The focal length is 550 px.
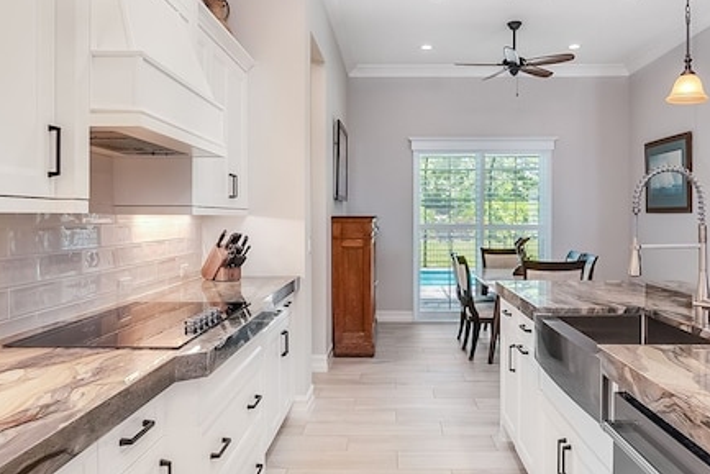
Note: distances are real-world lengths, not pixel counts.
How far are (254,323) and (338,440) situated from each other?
4.33 ft

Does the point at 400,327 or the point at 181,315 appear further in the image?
the point at 400,327

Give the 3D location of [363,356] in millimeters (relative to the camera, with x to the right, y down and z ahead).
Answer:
(81, 1074, 5015)

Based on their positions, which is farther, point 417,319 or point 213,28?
point 417,319

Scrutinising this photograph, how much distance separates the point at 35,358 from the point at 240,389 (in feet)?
2.46

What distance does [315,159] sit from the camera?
174 inches

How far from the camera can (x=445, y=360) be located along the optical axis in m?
4.97

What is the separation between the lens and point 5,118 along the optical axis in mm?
1316

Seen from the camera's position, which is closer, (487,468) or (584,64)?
(487,468)

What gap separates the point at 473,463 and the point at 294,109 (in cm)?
230

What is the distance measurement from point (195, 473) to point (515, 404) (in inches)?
68.3

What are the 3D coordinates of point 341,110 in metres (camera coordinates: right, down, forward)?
(-0.14, -1.38, 6.04)

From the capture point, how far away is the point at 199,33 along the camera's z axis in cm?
259

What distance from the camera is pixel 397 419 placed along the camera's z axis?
138 inches

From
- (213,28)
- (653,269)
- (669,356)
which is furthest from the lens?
(653,269)

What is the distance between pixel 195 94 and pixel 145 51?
40 cm

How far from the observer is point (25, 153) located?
1390 millimetres

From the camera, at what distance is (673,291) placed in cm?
257

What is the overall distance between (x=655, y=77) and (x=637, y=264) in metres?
4.81

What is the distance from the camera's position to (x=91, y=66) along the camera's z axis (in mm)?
1600

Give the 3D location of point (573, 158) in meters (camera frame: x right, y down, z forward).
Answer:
(2.69, -0.97, 6.65)

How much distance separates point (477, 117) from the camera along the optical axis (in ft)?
21.9

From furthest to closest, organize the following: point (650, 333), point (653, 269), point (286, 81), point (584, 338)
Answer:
point (653, 269) > point (286, 81) > point (650, 333) > point (584, 338)
